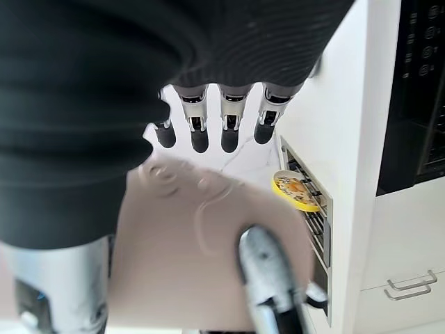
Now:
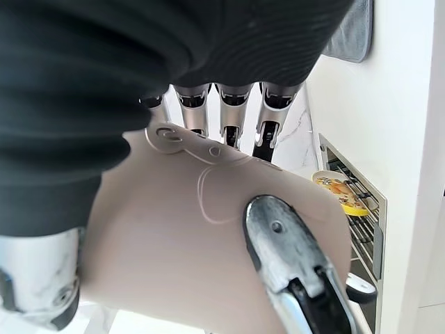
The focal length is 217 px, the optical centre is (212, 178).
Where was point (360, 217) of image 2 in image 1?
[313, 212]
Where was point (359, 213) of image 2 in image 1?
[313, 210]
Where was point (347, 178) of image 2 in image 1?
[303, 177]
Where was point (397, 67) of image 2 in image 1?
[340, 86]
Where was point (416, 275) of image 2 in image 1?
[357, 263]
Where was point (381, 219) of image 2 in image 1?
[329, 215]
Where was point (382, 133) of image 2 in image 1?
[328, 141]
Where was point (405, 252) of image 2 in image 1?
[347, 244]
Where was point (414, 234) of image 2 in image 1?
[354, 228]
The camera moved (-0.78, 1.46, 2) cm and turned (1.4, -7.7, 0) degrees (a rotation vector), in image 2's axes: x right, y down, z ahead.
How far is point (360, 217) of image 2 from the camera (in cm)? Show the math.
Same point in image 1: (313, 212)
Lens distortion: small
Without the rotation = (313, 212) rotated by (-1.4, 7.7, 0) degrees = (352, 220)
Disparity in x = 352 − 360 = -8 px, too small to triangulate
Depth ≈ 56.8 cm
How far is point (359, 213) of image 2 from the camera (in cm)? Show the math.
Same point in image 1: (313, 210)
Lens distortion: small
Without the rotation = (313, 210) rotated by (-1.4, 7.7, 0) degrees = (352, 218)
Disparity in x = 352 − 359 = -7 px, too small to triangulate
Depth ≈ 55.7 cm
